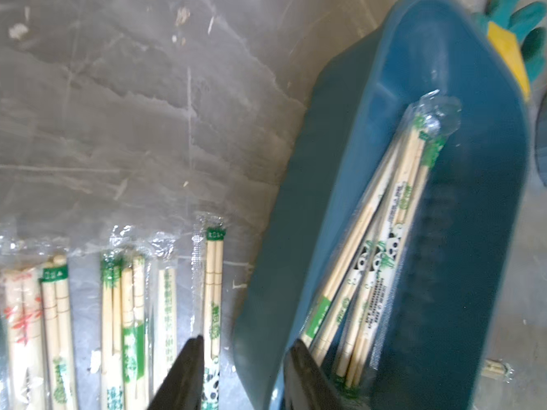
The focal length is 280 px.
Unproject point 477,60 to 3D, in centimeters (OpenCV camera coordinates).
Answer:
(12.5, -8.5, 18.8)

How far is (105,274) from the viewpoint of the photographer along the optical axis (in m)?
0.127

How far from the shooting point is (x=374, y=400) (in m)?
0.226

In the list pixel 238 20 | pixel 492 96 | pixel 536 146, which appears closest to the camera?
pixel 238 20

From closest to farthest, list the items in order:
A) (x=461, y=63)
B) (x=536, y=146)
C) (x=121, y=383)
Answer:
1. (x=121, y=383)
2. (x=461, y=63)
3. (x=536, y=146)

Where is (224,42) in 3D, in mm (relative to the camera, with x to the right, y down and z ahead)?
(-29, -88, 154)

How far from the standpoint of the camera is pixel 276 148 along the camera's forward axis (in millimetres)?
179

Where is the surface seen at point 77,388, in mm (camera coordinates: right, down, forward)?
(-98, 85, 126)

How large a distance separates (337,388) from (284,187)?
15.1 cm

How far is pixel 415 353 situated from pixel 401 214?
0.100 meters

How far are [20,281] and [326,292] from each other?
0.583 ft

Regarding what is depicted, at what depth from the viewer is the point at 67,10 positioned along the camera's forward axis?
112 mm

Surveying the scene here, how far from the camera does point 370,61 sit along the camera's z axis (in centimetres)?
13.3

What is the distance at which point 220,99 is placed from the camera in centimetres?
15.5

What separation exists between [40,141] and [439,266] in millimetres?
278

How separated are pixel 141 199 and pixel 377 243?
0.173 metres

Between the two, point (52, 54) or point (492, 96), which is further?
point (492, 96)

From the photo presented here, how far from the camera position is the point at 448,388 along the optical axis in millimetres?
207

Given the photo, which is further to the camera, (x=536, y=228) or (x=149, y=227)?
(x=536, y=228)

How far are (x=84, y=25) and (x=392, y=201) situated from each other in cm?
22.2

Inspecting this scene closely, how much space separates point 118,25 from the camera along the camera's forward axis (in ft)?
0.405

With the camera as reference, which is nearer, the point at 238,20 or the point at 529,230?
the point at 238,20

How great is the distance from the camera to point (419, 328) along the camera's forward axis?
23.3cm
